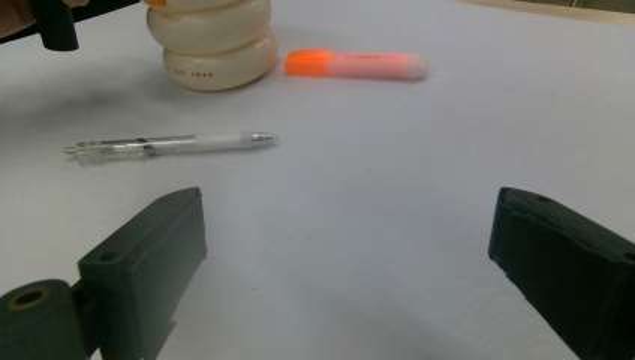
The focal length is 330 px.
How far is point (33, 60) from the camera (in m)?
0.370
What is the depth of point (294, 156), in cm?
20.9
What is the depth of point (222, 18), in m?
0.238
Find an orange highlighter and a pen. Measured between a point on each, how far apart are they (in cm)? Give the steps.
Orange highlighter: at (309, 62), depth: about 27.8 cm
Pen: at (92, 153), depth: about 22.1 cm
Gap in the image plane: about 16.9 cm
Depth gap = 27.8 - 22.1 = 5.7 cm
Total distance = sqrt(gap in the image plane^2 + depth gap^2) = sqrt(16.9^2 + 5.7^2) = 17.8 cm
